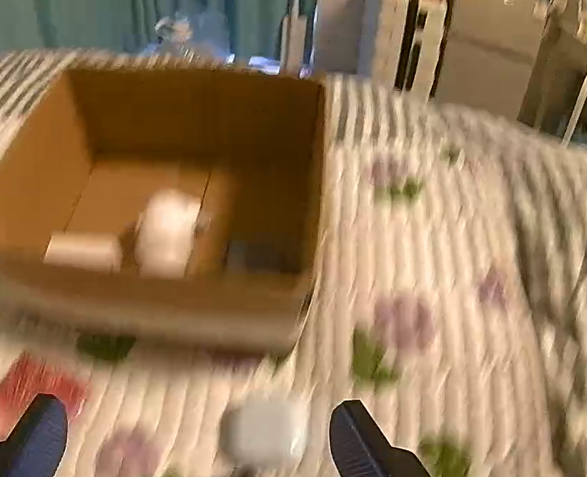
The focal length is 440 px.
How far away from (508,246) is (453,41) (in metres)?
1.52

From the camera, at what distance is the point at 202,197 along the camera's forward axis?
379mm

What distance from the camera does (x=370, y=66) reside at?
5.500ft

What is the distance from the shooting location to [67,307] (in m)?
0.27

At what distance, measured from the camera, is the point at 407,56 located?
1582 mm

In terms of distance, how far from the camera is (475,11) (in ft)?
4.69

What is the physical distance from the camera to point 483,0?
54.89 inches

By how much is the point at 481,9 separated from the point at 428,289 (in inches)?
62.29

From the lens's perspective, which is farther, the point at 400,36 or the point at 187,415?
the point at 400,36

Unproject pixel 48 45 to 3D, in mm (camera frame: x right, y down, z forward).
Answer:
(-854, -749, 1340)

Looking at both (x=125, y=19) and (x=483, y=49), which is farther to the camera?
(x=125, y=19)

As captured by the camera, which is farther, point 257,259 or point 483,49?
point 483,49

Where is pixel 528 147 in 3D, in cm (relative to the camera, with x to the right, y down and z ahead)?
(23.0, -9.1, 37.7)

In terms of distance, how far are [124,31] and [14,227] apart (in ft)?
6.70

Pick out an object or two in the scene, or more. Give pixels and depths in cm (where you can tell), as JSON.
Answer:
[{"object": "box", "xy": [143, 205]}, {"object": "quilt", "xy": [450, 379], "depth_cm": 25.2}]

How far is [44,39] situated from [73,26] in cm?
21.1

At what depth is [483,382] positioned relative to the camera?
241 millimetres

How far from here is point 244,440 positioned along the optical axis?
0.25 m
